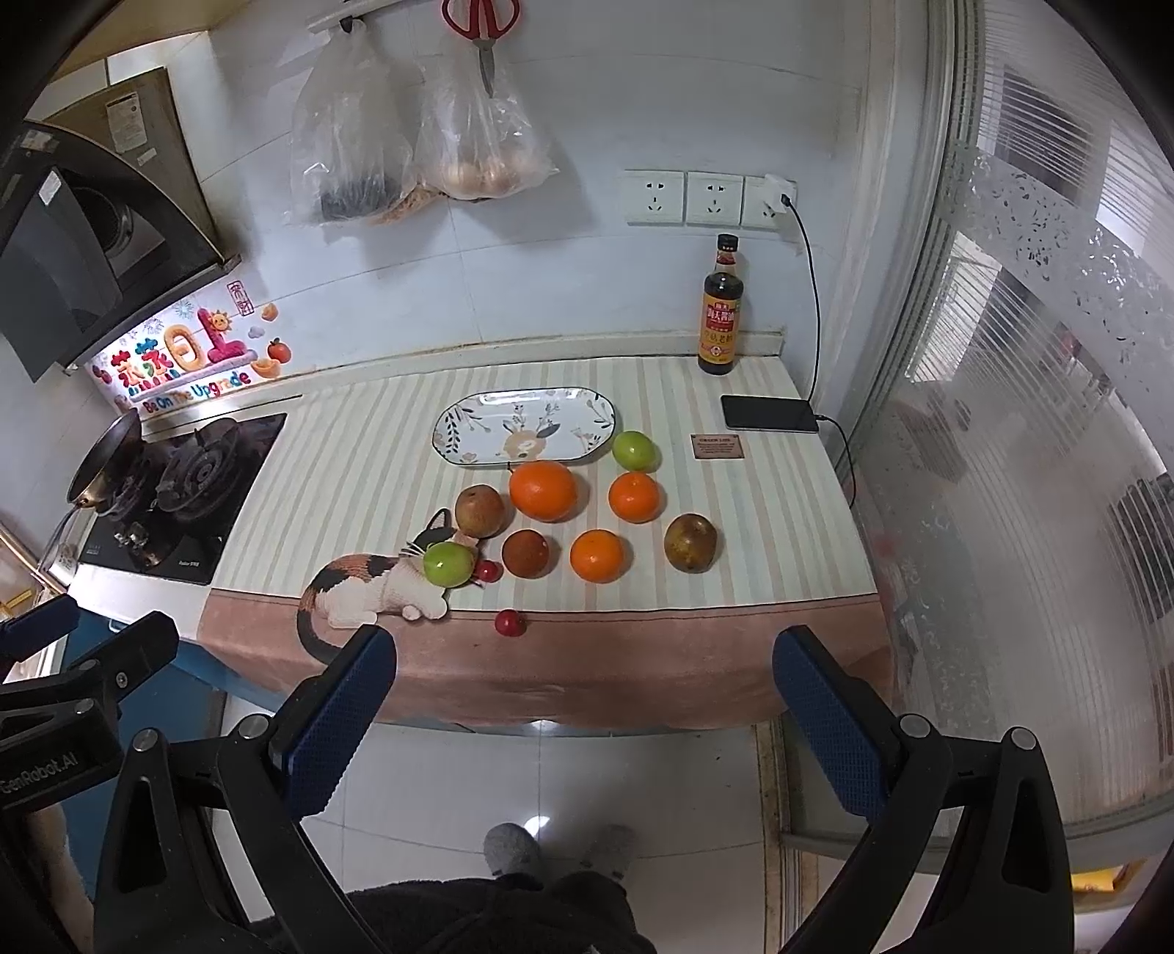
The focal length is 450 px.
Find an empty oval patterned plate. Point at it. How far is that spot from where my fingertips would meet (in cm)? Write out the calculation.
Where the fingertips would meet: pixel (587, 624), depth ≈ 12.9 cm
Empty oval patterned plate: pixel (469, 445), depth ≈ 67.6 cm
Ahead = object depth - fingertip depth = 67.6 - 12.9 = 54.7 cm
Right of the fingertips ≈ -17.5 cm
Down from the fingertips ≈ -11.9 cm
Total distance = √(ahead² + right² + down²) = √(54.7² + (-17.5)² + (-11.9)²) = 58.7 cm
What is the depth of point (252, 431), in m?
0.780
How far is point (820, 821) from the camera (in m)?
0.724
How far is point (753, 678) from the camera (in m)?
0.469
